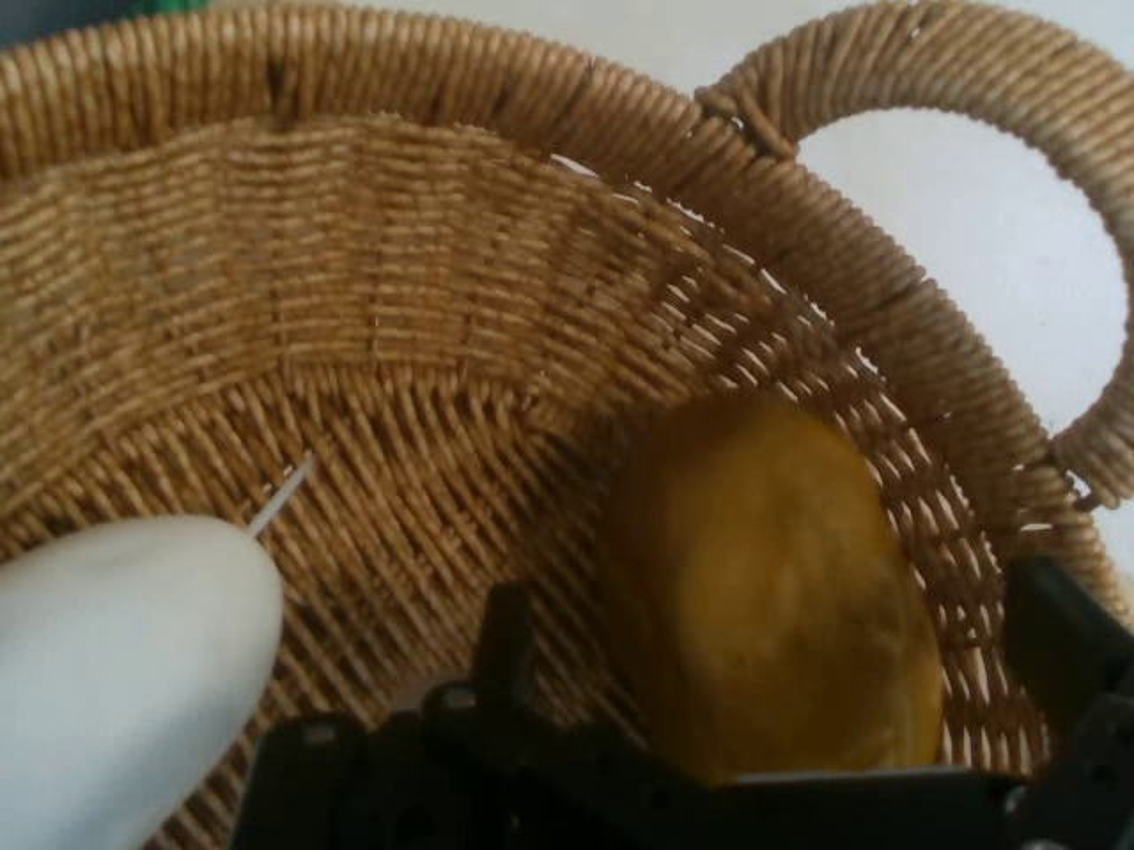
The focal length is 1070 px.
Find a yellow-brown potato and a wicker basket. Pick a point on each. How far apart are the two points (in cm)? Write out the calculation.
Yellow-brown potato: pixel (773, 645), depth ≈ 19.8 cm
Wicker basket: pixel (422, 252), depth ≈ 23.3 cm
Offset across the image ≈ 10.5 cm
Depth offset = 23.3 - 19.8 = 3.5 cm
Straight-line distance = √(offset across the image² + depth offset²) = √(10.5² + 3.5²) = 11.1 cm
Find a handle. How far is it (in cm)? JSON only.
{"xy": [998, 66], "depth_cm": 18.0}
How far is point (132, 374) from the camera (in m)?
0.220
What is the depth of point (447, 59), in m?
0.195
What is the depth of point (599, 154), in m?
0.215
